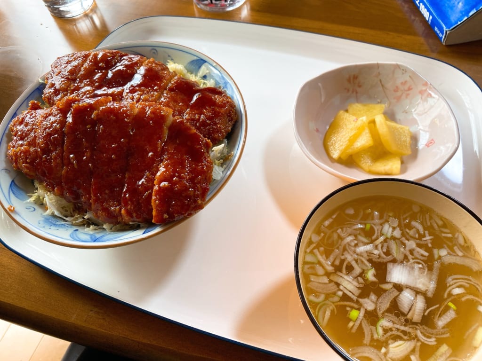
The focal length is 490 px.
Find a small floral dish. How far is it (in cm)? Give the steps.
Location: (399, 108)
Opposite edges: (295, 103), (458, 130)
Size in pixels = sqrt((458 - 295)^2 + (130 - 103)^2) = 165 px
Physical size: about 11.8 cm
Depth = focal length * physical size / size in pixels = 490 * 11.8 / 165 = 35.0 cm
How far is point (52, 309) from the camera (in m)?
0.297
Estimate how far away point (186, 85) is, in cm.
33.3
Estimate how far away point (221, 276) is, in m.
0.303
